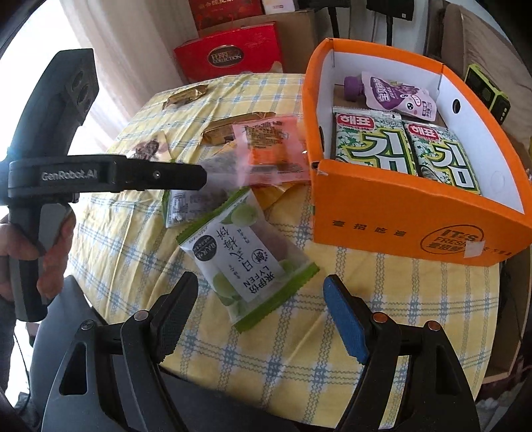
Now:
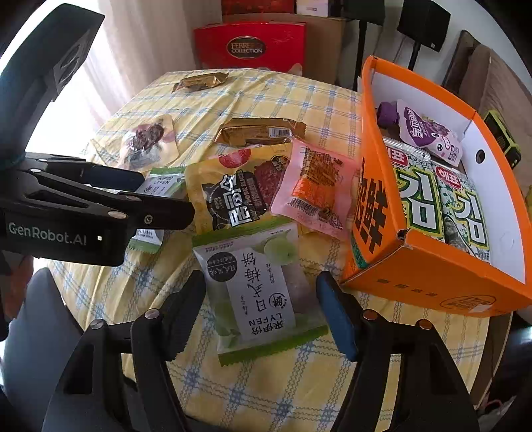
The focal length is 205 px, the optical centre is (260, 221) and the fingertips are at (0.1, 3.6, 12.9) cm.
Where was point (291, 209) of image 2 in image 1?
[253, 176]
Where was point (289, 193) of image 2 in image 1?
[246, 166]
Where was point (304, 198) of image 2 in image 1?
[259, 163]
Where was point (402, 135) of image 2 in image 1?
[369, 102]
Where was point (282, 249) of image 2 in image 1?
[245, 213]
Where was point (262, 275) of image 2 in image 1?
[238, 240]
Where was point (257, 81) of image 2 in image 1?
[234, 86]
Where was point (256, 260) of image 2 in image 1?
[229, 231]
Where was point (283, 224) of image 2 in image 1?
[242, 194]
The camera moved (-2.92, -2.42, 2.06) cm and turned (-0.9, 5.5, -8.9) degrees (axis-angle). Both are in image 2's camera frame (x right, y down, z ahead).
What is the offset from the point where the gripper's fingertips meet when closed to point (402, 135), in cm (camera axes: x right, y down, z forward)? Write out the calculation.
Match in image 1: (369, 102)
Lens distortion: too large to triangulate
Estimated depth ≈ 16.8 cm
Right of the camera ≈ 15.4 cm
Down from the camera ≈ -9.3 cm
Offset = (right, down, depth) - fingertips = (15.4, -9.3, 16.8) - (0.1, 3.6, 12.9) = (15.3, -12.9, 3.9) cm
Would the fingertips close on that exact spot? no
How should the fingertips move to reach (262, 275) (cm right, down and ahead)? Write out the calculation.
Match in image 1: (238, 240)
Lens distortion: small
Without the rotation = (238, 240) rotated by (0.9, -5.5, 8.9) degrees = (215, 232)
Disparity in x = 215 - 262 = -47 px
Pixels from centre = 215 - 260 = -45 px
Depth = (focal length × move right - pixels from centre × move ahead) / disparity = (205 × (-2.92) - (-45) × 2.06) / (-47) = (-598.6 - (-92.7)) / (-47) = -505.9 / (-47) = 10.8 cm
Right of the camera = (x - centre x) × depth / focal length = (262 - 260) × 10.8 / 205 = 0.1 cm
Down from the camera = (y - centre y) × depth / focal length = (275 - 221) × 10.8 / 205 = 2.8 cm
Offset = (right, down, depth) - fingertips = (0.1, 2.8, 10.8) - (0.1, 3.6, 12.9) = (0.0, -0.8, -2.1) cm
Would the fingertips close on that exact spot? maybe
